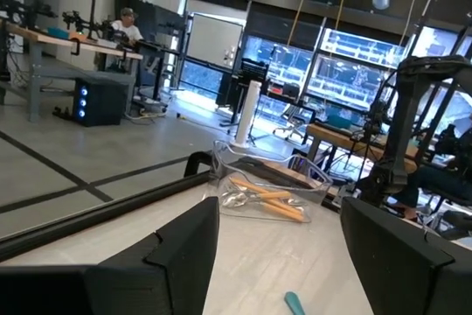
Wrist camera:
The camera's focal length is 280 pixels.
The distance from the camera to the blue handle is 403 mm.
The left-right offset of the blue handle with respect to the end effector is 42 mm to the right.
